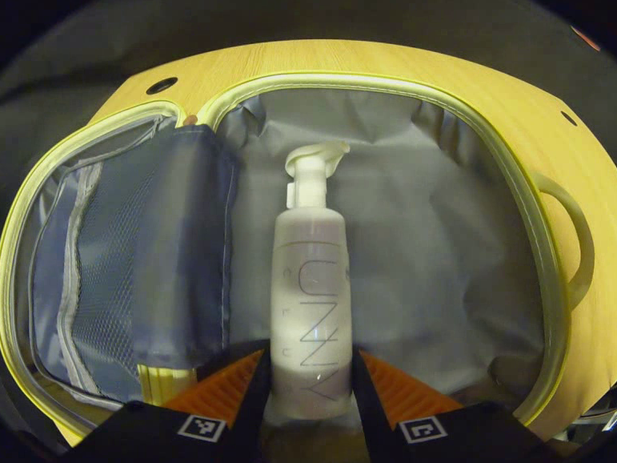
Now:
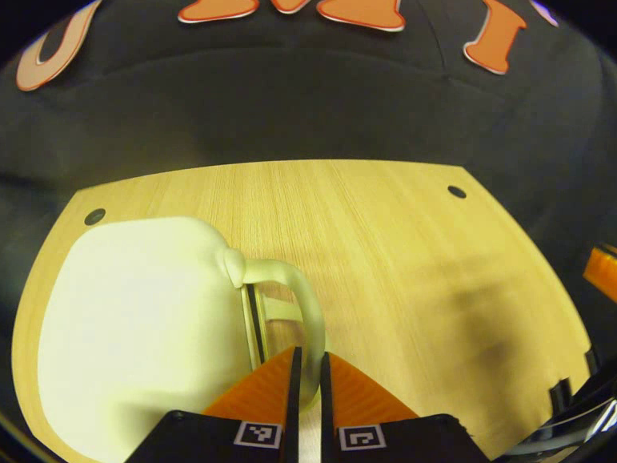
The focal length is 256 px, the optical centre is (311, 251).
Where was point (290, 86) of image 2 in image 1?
out of view
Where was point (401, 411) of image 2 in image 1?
on the gripper
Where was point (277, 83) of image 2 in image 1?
out of view
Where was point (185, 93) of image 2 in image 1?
out of view
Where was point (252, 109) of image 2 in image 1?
out of view
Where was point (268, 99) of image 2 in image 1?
out of view
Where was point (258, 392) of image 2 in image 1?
on the gripper
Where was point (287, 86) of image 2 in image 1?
out of view
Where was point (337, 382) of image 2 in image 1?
on the gripper
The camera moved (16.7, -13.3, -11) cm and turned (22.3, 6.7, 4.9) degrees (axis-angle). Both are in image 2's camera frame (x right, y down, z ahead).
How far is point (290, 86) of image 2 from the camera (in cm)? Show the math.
In image 1: out of view, so can't triangulate
Estimated depth ≈ 36.1 cm
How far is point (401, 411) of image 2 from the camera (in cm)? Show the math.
In image 1: it moves with the camera, so can't triangulate
Estimated depth ≈ 8.0 cm
